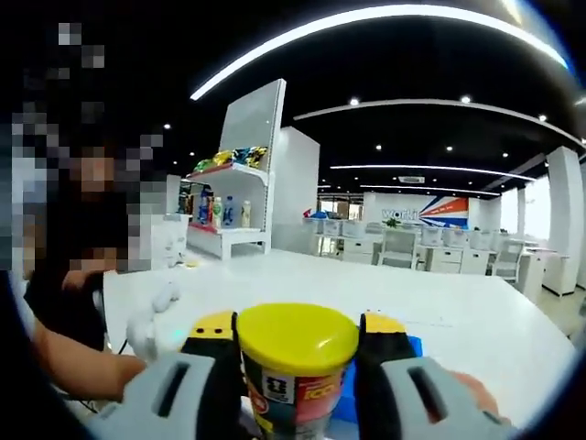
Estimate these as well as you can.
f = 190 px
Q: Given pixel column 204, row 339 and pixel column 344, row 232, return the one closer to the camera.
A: Pixel column 204, row 339 is closer.
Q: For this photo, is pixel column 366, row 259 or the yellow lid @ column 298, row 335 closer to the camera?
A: That's the yellow lid @ column 298, row 335.
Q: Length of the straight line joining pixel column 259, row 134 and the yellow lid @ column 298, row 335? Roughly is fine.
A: Around 5 feet, point to point.
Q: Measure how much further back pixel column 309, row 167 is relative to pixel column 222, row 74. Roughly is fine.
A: Roughly 6 feet.
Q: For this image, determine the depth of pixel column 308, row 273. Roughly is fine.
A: Somewhere near 3 feet.
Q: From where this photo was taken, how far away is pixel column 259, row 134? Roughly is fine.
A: Depth: 4 feet.
